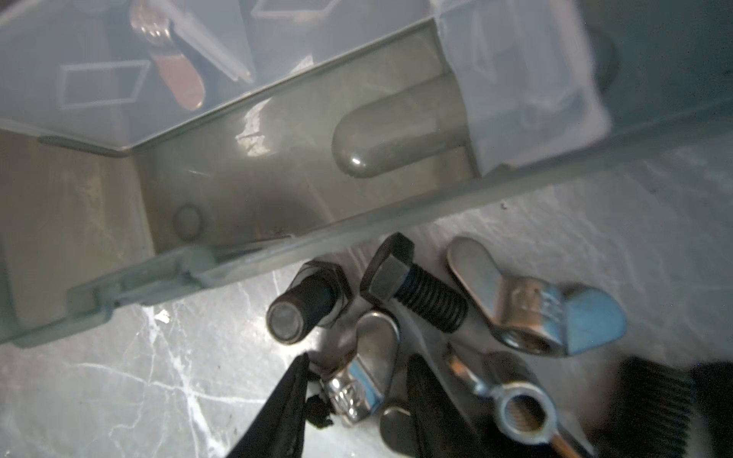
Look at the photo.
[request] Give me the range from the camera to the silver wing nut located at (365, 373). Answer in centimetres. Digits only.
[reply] 8.7
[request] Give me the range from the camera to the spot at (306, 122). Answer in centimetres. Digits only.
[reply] 10.4
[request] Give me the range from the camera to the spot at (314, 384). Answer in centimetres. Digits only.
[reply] 9.8
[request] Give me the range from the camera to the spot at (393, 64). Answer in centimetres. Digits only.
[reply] 9.7
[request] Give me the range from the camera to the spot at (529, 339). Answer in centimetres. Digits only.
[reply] 7.7
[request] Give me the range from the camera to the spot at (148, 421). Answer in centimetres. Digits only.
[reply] 12.1
